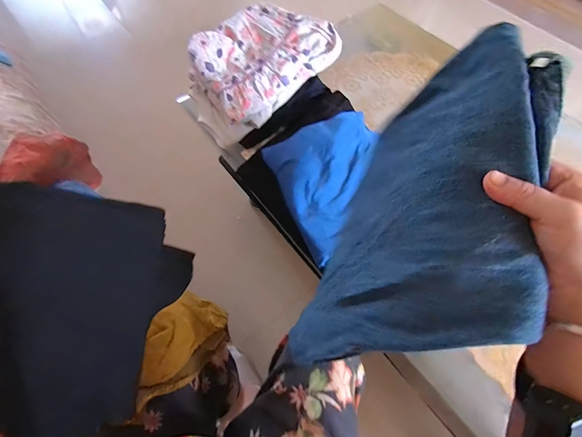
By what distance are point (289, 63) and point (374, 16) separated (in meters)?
0.691

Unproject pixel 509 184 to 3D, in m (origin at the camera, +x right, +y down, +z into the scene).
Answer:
(0.173, -0.027, 0.244)

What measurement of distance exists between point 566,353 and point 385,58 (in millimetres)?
870

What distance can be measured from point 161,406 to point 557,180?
1.936 feet

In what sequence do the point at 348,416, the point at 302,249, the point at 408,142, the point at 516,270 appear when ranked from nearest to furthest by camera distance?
the point at 516,270
the point at 408,142
the point at 348,416
the point at 302,249

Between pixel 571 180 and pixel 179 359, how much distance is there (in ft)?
1.862

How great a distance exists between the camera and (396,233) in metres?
0.307

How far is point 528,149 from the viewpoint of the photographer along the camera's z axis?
24.6 centimetres

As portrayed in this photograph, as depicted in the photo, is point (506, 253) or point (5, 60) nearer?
point (506, 253)

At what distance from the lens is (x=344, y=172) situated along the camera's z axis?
1.985ft

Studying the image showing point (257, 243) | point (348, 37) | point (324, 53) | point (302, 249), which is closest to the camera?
point (302, 249)

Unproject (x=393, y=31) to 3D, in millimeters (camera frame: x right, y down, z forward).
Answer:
(371, -679, 1088)

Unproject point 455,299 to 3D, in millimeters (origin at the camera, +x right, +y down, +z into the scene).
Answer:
(132, 64, 248)

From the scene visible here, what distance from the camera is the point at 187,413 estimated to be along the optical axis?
20.96 inches

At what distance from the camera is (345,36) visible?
948mm

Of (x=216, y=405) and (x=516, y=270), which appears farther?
(x=216, y=405)

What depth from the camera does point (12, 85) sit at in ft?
3.054

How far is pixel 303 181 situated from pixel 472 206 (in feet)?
1.190

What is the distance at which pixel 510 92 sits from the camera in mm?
257

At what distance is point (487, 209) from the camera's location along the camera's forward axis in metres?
0.252

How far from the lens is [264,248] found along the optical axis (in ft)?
3.876

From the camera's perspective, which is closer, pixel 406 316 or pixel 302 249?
pixel 406 316

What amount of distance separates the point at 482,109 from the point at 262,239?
97.6cm
